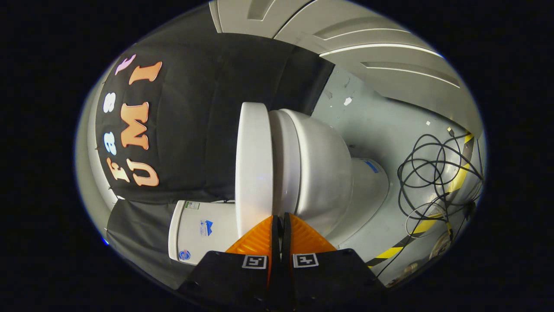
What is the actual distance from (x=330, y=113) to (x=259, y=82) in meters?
0.631

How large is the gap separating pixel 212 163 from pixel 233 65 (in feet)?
3.476

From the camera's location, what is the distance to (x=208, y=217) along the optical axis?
549 millimetres

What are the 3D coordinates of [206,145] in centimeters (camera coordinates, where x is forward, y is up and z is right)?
(114.4, 13.1, -68.0)

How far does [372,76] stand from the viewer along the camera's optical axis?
0.897 ft

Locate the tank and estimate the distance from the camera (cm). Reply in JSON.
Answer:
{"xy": [201, 232], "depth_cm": 45.6}

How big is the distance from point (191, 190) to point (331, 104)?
5.881ft

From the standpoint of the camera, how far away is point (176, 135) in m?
0.940

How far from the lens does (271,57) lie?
2.650 feet

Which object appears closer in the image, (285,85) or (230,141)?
(285,85)

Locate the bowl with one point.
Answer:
(320, 169)

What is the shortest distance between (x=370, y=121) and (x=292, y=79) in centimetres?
79.1

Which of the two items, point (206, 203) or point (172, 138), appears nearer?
point (206, 203)

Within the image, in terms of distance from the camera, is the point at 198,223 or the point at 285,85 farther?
the point at 285,85

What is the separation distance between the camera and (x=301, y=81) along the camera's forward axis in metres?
1.058

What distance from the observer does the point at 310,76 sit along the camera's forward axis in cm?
104.8

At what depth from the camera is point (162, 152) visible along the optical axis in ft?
3.107

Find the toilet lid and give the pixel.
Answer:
(252,164)

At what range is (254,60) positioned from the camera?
0.794 m

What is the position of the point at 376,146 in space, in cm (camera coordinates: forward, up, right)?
(55.8, 6.7, 46.2)
